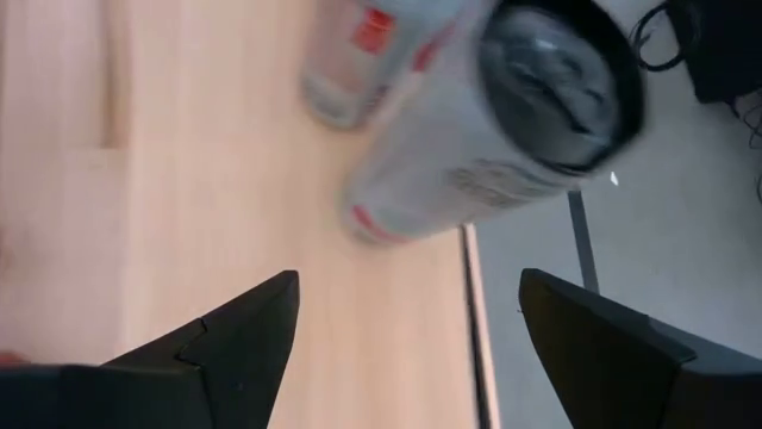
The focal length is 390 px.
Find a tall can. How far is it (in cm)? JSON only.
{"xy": [522, 114], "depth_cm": 9.4}
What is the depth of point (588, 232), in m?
1.469
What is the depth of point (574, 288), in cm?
9.1
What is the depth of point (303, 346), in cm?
21.4
